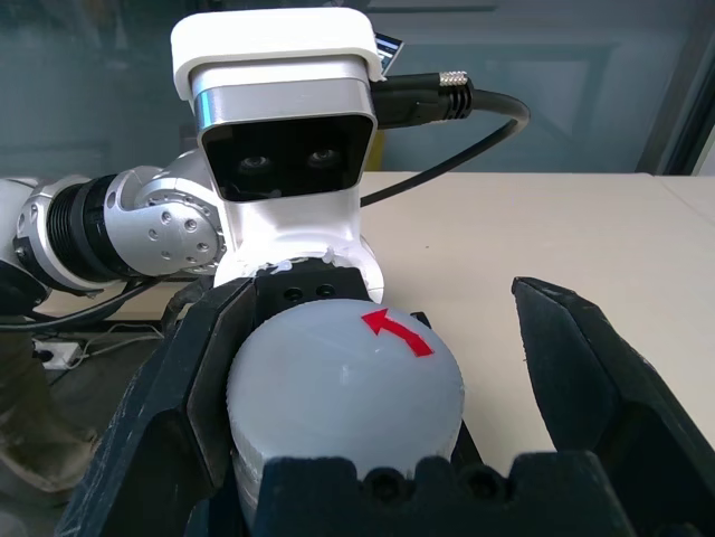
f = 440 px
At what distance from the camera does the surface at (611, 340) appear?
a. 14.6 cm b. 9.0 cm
b
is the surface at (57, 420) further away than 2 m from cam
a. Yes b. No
b
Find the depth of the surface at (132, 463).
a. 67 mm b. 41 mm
a
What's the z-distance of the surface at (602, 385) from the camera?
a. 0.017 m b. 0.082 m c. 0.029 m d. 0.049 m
b
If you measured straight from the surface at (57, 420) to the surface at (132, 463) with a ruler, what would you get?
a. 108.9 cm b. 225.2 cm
a
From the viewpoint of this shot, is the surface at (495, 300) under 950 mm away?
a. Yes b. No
a
